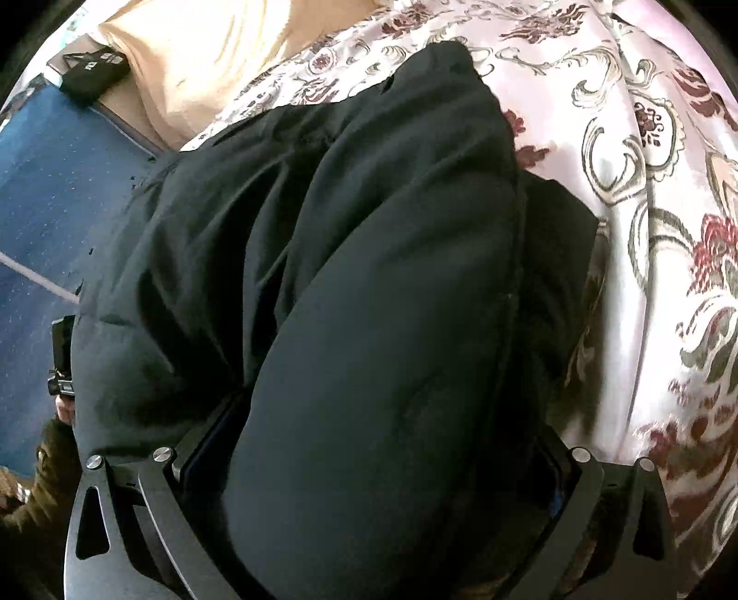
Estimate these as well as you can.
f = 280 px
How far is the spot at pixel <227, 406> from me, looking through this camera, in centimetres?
Around 9.1 centimetres.

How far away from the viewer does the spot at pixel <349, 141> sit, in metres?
Looks like 0.099 metres.

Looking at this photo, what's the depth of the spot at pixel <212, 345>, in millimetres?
116 millimetres, roughly.

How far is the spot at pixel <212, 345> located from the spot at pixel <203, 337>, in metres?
Estimated: 0.006 metres.

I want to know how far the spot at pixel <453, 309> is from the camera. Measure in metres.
I'd say 0.065 metres.

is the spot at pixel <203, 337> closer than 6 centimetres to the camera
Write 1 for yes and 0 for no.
0

